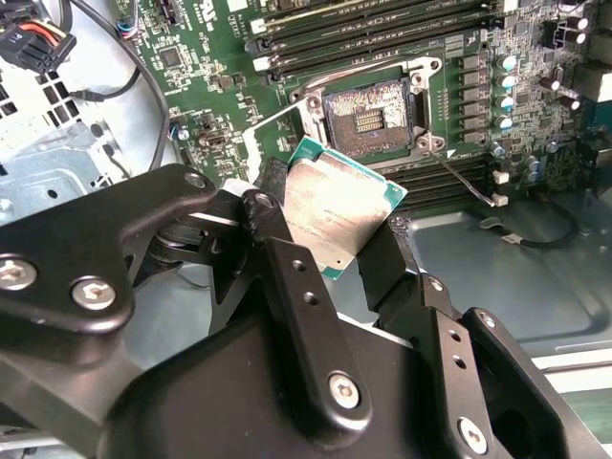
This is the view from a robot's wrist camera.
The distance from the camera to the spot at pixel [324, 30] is 9.3 in.
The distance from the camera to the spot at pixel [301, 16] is 9.2 in.
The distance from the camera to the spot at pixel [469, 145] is 10.9 in.
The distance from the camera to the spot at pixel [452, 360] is 3.3 in.
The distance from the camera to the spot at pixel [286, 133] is 10.9 in.
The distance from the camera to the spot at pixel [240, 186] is 5.0 in.
